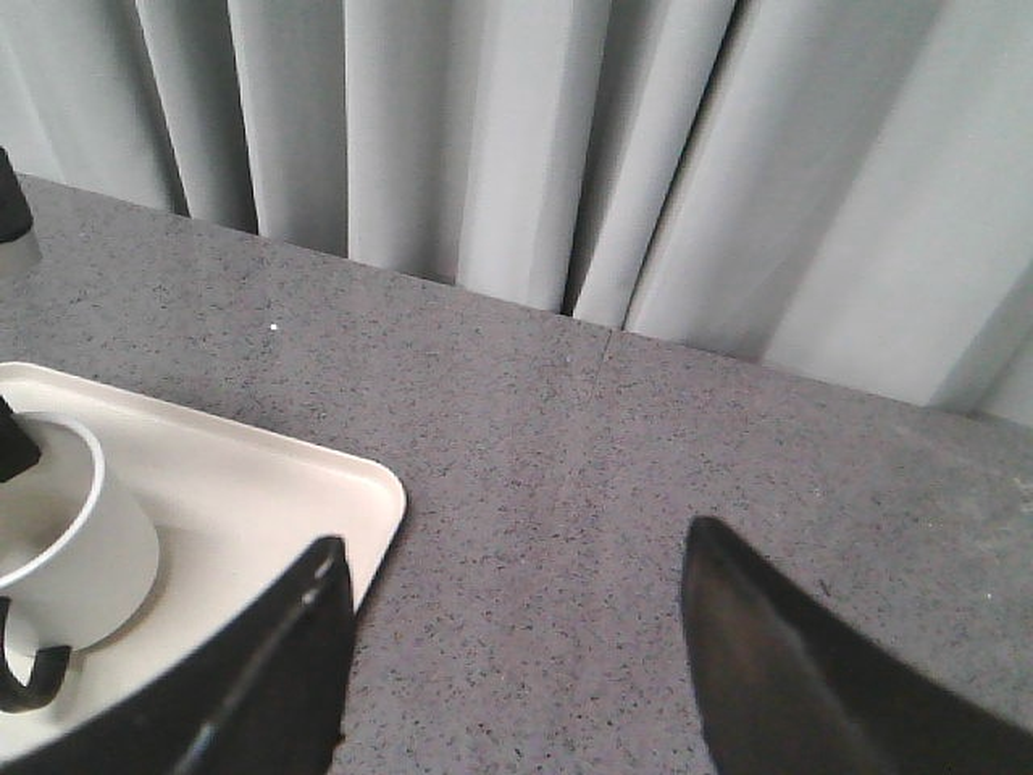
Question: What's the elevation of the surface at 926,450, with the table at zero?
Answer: 0.0 centimetres

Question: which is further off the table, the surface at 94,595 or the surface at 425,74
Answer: the surface at 425,74

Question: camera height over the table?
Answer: 40.0 centimetres

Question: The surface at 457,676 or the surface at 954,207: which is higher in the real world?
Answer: the surface at 954,207

